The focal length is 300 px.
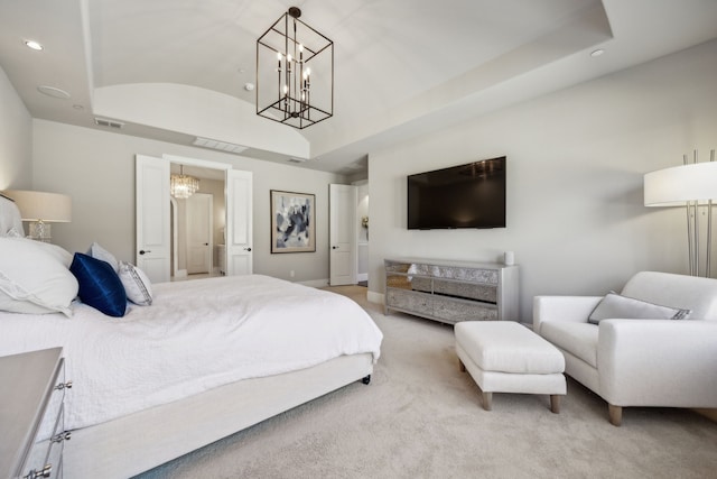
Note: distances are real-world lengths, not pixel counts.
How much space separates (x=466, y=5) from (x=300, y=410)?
3300 millimetres

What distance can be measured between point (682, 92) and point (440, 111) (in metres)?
1.98

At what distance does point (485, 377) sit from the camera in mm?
1847

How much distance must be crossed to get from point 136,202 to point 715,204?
6.13m

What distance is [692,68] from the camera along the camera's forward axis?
7.79 ft

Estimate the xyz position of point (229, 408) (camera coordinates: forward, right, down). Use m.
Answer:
(1.53, -0.66, 0.87)

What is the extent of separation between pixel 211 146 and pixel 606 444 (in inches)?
209

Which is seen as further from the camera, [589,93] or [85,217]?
[85,217]

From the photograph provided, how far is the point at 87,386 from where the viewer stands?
118 cm

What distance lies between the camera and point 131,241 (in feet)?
13.9

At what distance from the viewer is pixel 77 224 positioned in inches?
153

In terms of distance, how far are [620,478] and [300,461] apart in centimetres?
146

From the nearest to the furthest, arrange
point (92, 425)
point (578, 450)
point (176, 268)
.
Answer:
point (92, 425) < point (578, 450) < point (176, 268)

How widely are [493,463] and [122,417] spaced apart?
1688mm

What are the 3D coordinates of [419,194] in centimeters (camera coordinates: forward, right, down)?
(420, 86, -63)

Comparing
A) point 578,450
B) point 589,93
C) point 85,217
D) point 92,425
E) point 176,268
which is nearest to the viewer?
point 92,425

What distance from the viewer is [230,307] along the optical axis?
1.79 m

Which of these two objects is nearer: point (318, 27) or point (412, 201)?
point (318, 27)

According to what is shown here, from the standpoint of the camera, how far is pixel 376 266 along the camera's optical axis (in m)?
4.85

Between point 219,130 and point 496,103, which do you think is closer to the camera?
point 496,103

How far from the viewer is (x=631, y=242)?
264cm

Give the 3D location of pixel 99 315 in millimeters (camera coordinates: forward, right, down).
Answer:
(1444, -1254, 368)

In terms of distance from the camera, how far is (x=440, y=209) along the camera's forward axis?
12.9 feet
